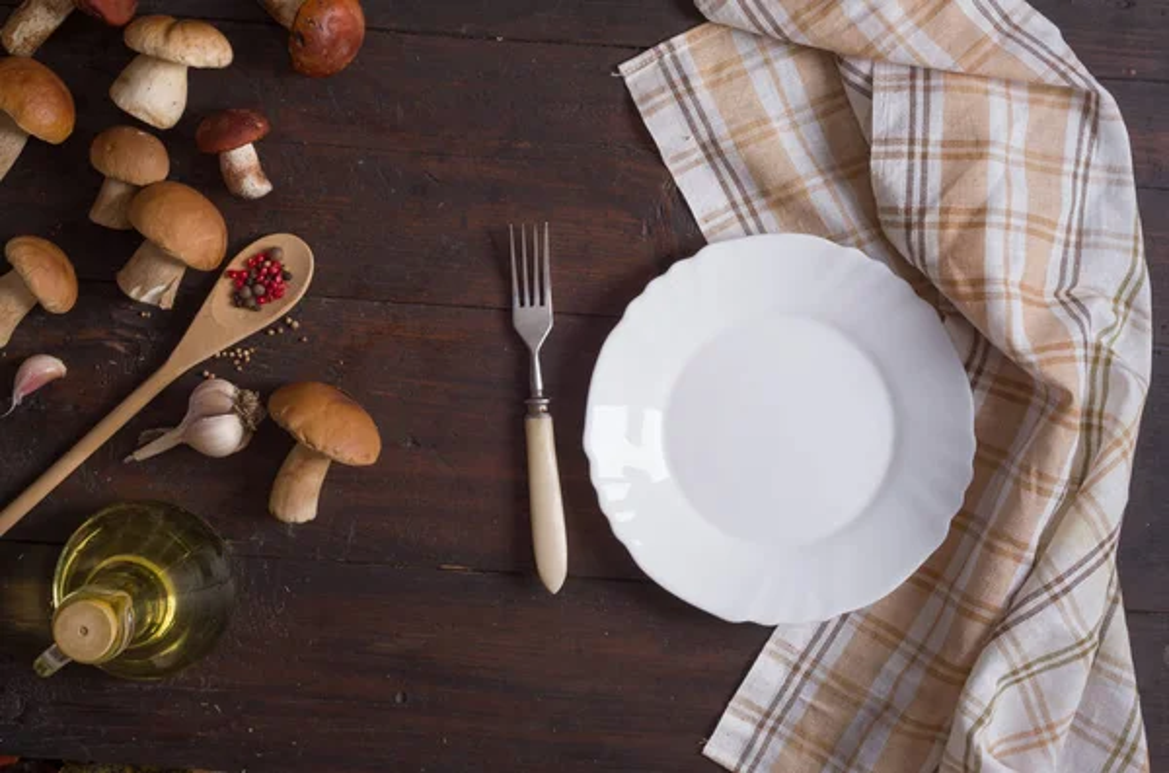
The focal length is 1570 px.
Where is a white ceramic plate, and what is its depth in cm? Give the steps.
Position in the image: (780, 431)
Edges: (706, 248), (850, 606)
Apparent size = √((850 - 706)² + (606 - 248)²) = 386 px
Actual size ≈ 22.0 cm
Distance = focal length × actual size / apparent size = 1570 × 22.0 / 386 = 89.5 cm
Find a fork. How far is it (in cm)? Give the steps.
Position in the image: (538, 405)
Edges: (527, 226), (554, 592)
Apparent size = √((554 - 527)² + (592 - 226)²) = 367 px
Actual size ≈ 20.7 cm
Distance = focal length × actual size / apparent size = 1570 × 20.7 / 367 = 88.6 cm
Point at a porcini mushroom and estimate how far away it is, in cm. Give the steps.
Position in the image: (316, 444)
Edges: (289, 522), (336, 388)
Apparent size = √((336 - 289)² + (522 - 388)²) = 142 px
Actual size ≈ 7.7 cm
Distance = focal length × actual size / apparent size = 1570 × 7.7 / 142 = 85.1 cm
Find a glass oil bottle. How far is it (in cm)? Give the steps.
Position in the image: (139, 592)
Edges: (34, 666), (219, 536)
Apparent size = √((219 - 34)² + (666 - 536)²) = 226 px
Actual size ≈ 12.4 cm
Distance = focal length × actual size / apparent size = 1570 × 12.4 / 226 = 86.1 cm
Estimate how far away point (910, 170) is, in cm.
87.5
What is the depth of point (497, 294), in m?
0.905
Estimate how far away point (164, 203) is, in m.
0.854
